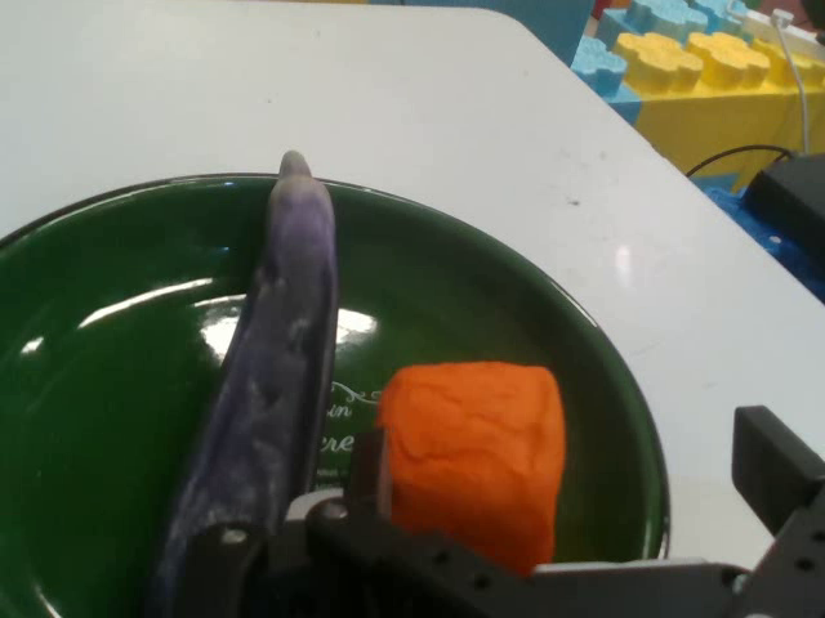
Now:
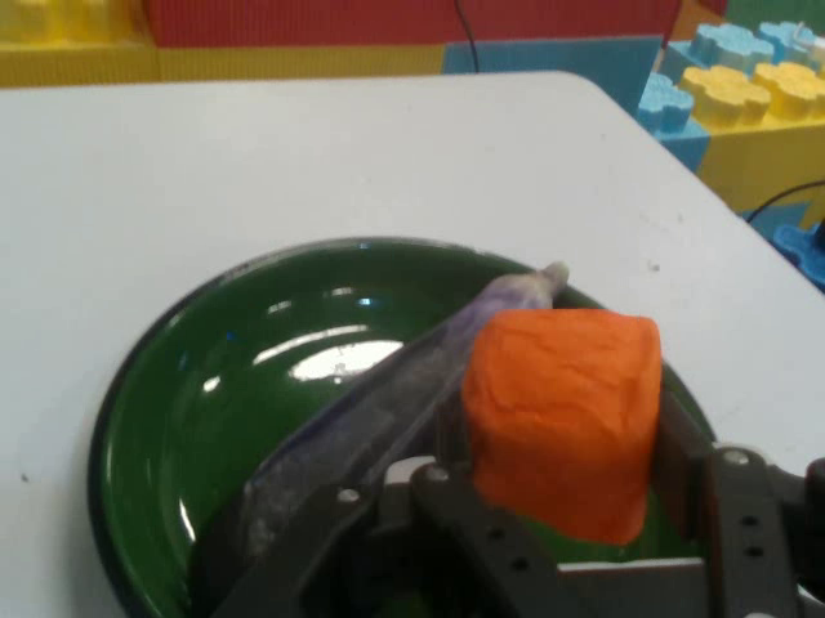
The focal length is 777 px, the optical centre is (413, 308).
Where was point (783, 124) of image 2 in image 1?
[714, 92]
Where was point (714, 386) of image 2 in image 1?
[630, 323]
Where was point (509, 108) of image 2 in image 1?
[429, 41]
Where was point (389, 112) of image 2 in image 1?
[298, 37]
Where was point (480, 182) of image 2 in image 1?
[393, 111]
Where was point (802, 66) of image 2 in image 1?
[734, 36]
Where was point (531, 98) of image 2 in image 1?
[453, 32]
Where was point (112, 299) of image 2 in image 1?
out of view
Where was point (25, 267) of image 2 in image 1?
out of view
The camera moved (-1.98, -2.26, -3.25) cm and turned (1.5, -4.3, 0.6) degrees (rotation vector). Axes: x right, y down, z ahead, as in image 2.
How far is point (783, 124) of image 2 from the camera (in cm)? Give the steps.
In image 1: (714, 92)
Lens distortion: small
Without the rotation = (714, 92) rotated by (-1.5, 4.3, -0.6) degrees = (778, 104)
Shift in y = 104 - 124 = -20 px
Pixels from centre = 104 - 308 = -204 px
Depth = (focal length * move down - pixels from centre * move ahead) / shift = (777 * (-2.26) - (-204) * (-3.25)) / (-20) = (-1756.02 - 663) / (-20) = -2419.02 / (-20) = 121.0 cm
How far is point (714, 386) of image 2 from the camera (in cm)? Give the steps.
In image 1: (630, 323)
Lens distortion: small
Without the rotation = (630, 323) rotated by (-1.5, 4.3, -0.6) degrees = (695, 341)
Shift in y = 341 - 386 = -45 px
Pixels from centre = 341 - 308 = 33 px
Depth = (focal length * move down - pixels from centre * move ahead) / shift = (777 * (-2.26) - 33 * (-3.25)) / (-45) = (-1756.02 - (-107.25)) / (-45) = -1648.77 / (-45) = 36.6 cm
